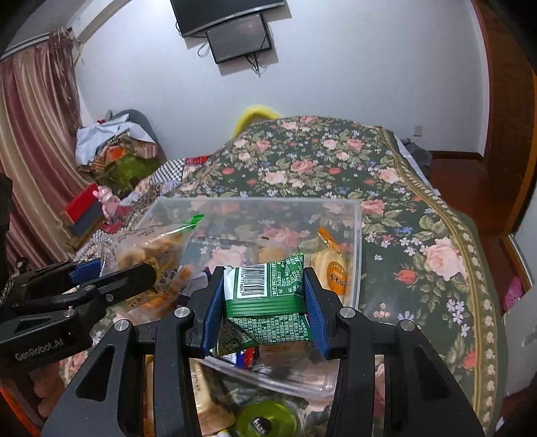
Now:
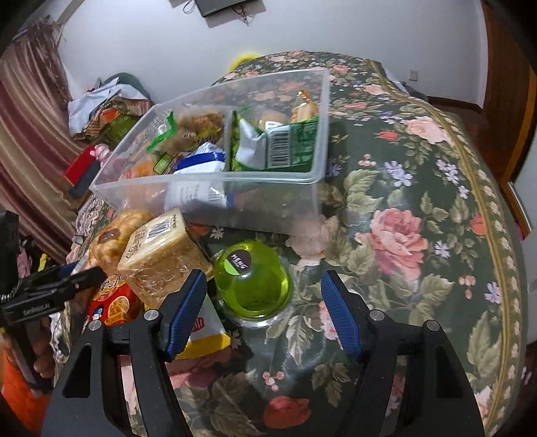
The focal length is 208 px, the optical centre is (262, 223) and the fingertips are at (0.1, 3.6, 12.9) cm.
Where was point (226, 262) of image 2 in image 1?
[250, 426]
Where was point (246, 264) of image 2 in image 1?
[266, 427]
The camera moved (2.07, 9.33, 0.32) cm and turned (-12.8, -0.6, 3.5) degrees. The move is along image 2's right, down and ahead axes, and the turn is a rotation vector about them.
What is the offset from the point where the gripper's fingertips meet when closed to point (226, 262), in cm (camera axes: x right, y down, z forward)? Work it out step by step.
In image 1: (250, 426)
Lens distortion: too large to triangulate
Depth ≈ 11.7 cm
Right of the camera = (x − centre x) × depth ÷ focal length = (226 − 262) × 11.7 ÷ 208 = -2.0 cm
Down from the camera = (y − centre y) × depth ÷ focal length = (262 − 223) × 11.7 ÷ 208 = 2.2 cm
From the fingertips = (right, down, depth) − fingertips = (-2.0, 2.2, 11.7) − (0.1, 3.6, 12.9) = (-2.1, -1.4, -1.2) cm
Between the fingers? maybe
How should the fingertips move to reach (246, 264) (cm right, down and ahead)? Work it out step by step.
In image 1: (266, 427)
Lens distortion: too large to triangulate
Depth ≈ 11.4 cm
Right of the camera = (x − centre x) × depth ÷ focal length = (246 − 262) × 11.4 ÷ 208 = -0.9 cm
Down from the camera = (y − centre y) × depth ÷ focal length = (264 − 223) × 11.4 ÷ 208 = 2.2 cm
From the fingertips = (right, down, depth) − fingertips = (-0.9, 2.2, 11.4) − (0.1, 3.6, 12.9) = (-1.0, -1.4, -1.5) cm
Between the fingers? maybe
